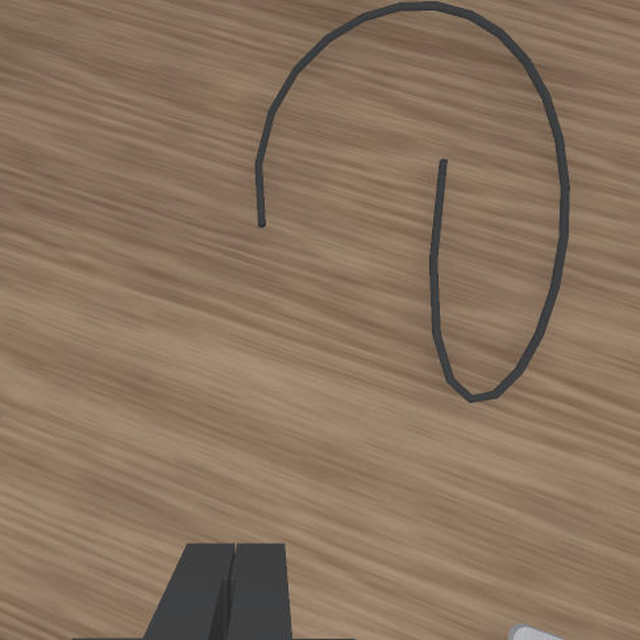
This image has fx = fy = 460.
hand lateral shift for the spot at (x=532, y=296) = right by 4 inches
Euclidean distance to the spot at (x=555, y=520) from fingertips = 5 inches
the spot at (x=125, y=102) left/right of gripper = left
